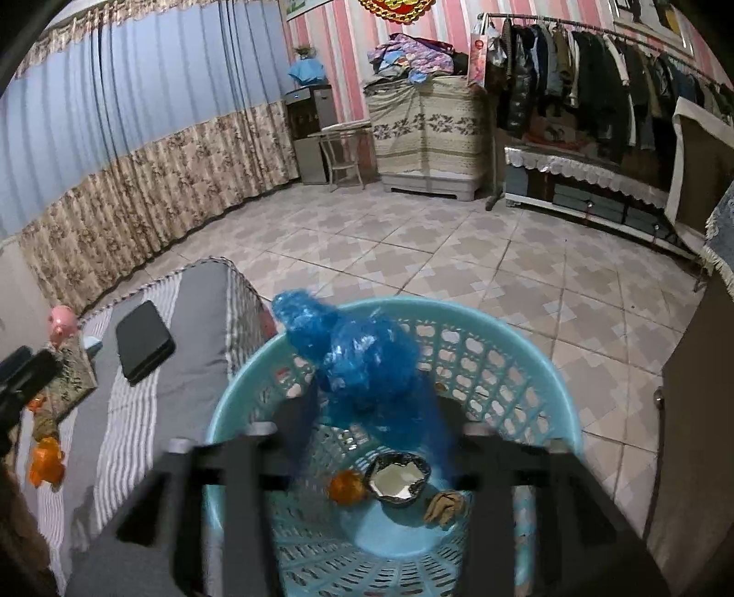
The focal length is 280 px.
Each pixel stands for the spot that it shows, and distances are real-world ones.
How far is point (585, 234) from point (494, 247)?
2.225 feet

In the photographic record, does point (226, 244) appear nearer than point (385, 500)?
No

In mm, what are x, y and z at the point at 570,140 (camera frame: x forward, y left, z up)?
(1347, -1409, 1115)

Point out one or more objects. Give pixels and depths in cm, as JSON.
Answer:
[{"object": "orange peel", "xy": [347, 487], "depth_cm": 29.1}, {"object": "light blue basket", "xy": [528, 363], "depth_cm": 18.5}, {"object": "crumpled blue plastic bag", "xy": [363, 363], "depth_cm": 10.6}, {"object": "crumpled foil cup", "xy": [397, 473], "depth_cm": 28.1}, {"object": "brown scrap", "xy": [444, 504], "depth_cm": 25.7}]

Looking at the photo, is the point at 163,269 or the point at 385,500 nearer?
the point at 385,500

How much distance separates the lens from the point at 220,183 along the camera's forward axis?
223.7cm

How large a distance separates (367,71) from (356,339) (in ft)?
8.917

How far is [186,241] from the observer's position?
207.4 centimetres

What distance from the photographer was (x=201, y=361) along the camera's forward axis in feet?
0.808

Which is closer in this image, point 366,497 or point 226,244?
point 366,497

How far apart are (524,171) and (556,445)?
6.187ft

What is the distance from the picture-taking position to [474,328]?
222 mm

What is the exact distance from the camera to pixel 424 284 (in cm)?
110.3

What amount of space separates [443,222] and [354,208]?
0.669 metres

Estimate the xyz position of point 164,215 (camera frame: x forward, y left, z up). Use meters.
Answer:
(1.895, 1.758, 0.739)

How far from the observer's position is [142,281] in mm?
1634

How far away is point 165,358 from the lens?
25.3cm

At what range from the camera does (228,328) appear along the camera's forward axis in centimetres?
29.8
